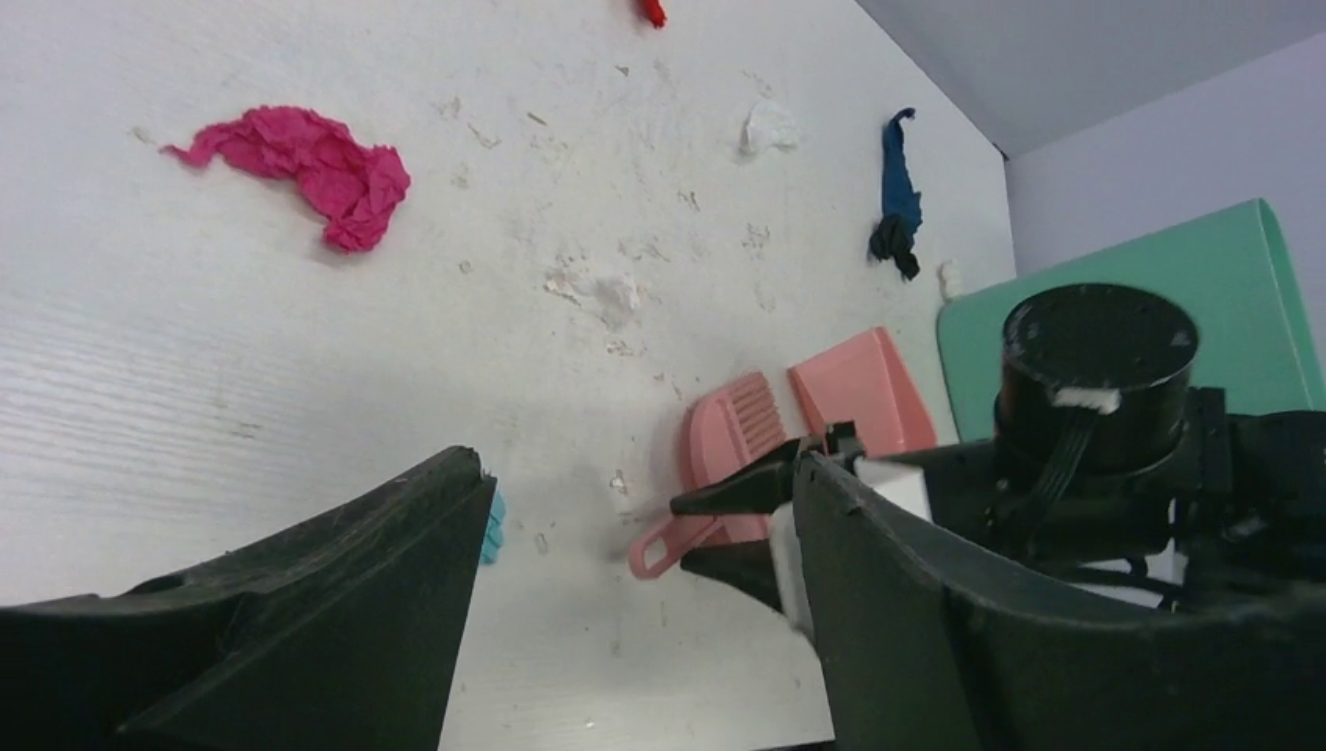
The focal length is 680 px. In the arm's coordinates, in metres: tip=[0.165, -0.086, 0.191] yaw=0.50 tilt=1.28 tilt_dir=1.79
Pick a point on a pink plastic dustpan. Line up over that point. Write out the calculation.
Pink plastic dustpan: at (854, 384)
Spot straight below the gripper: (349, 513)
Gap right in the image ≈ 0.385 m
Gap up in the image ≈ 0.134 m
Image right, in the arm's axes = (cos(yaw), sin(yaw)) = (cos(0.50), sin(0.50)) = (0.878, 0.479)
Image up, in the arm's axes = (-sin(yaw), cos(yaw)) = (-0.479, 0.878)
Move = gap right * image right + gap up * image up = 0.385 * (0.878, 0.479) + 0.134 * (-0.479, 0.878) = (0.274, 0.302) m
New position = tip + move = (0.165, -0.086) + (0.274, 0.302) = (0.439, 0.216) m
Distance to move = sqrt(0.274^2 + 0.302^2) = 0.408 m
Lined up already (within 0.02 m)? 0.408 >= 0.02, so no
